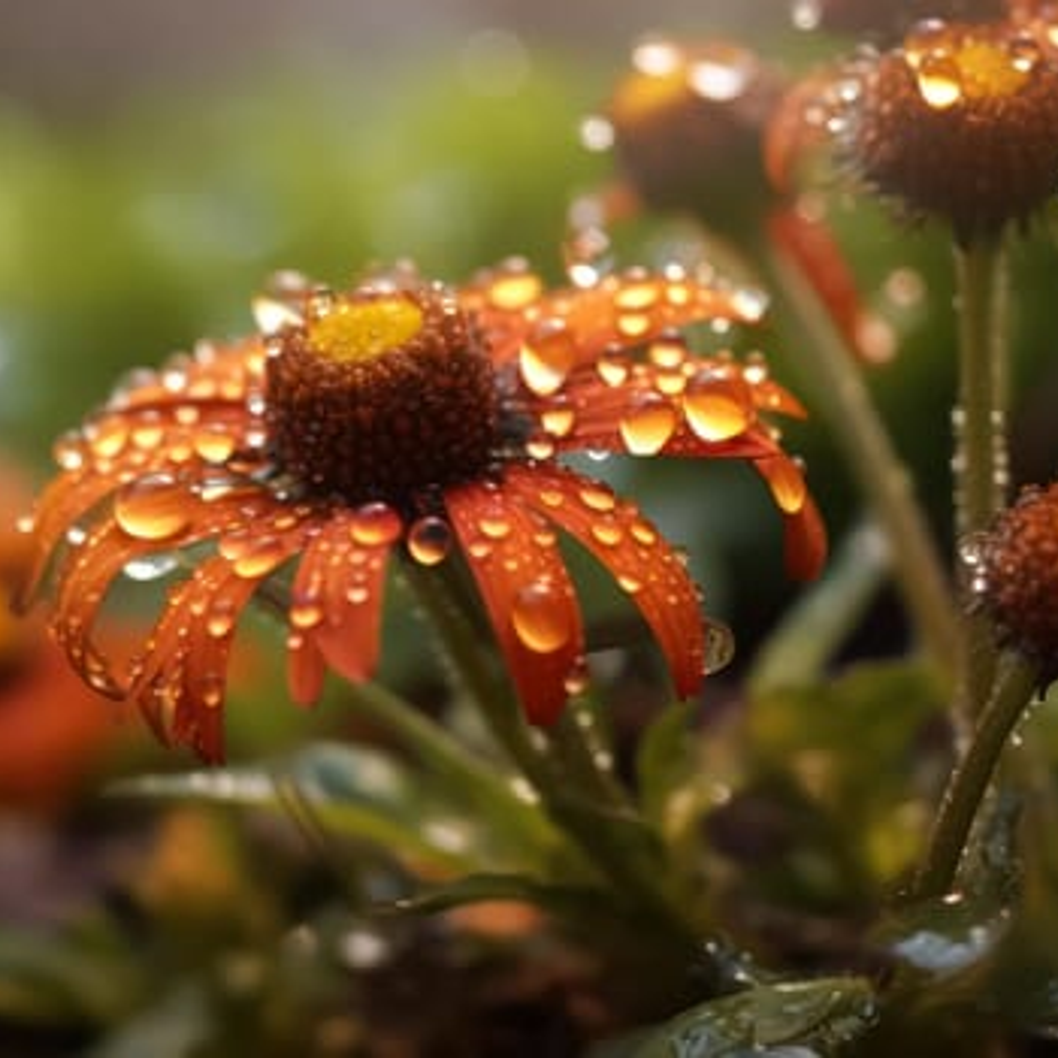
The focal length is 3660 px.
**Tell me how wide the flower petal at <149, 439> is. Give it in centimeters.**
0.8 centimeters.

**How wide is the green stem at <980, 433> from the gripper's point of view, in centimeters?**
0.4 centimeters.

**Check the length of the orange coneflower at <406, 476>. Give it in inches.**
2.5 inches.

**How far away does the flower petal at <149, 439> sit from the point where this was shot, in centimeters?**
32.0 centimeters.

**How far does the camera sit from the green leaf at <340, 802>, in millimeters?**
361 millimeters.

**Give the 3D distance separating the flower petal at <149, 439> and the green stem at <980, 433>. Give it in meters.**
0.073 meters.

